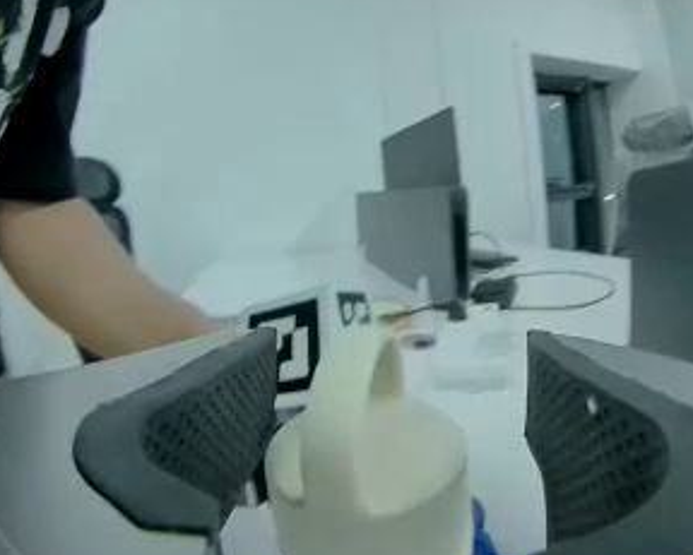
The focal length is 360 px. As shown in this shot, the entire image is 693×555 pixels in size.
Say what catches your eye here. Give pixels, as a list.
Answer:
- container (369, 546)

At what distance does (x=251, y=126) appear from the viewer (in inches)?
57.75

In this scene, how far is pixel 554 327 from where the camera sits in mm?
572

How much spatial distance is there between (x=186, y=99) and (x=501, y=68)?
64.50 inches

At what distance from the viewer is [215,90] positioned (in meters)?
1.400

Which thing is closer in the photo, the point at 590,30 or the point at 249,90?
the point at 249,90

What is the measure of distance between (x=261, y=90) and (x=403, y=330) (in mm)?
1308

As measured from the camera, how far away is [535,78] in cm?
198.6

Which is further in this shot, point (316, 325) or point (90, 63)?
point (90, 63)

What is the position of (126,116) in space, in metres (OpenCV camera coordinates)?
(-0.967, -0.622, 1.346)

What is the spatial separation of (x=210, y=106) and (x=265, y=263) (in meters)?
0.717

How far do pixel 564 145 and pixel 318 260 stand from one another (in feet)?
6.802

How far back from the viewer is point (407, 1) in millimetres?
1465

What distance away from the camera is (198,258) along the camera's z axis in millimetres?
1536

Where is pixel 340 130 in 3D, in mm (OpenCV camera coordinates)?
(-36, -655, 1551)

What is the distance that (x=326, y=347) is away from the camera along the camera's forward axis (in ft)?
0.644

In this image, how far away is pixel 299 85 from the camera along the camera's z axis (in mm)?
1469

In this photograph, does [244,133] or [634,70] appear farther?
[634,70]
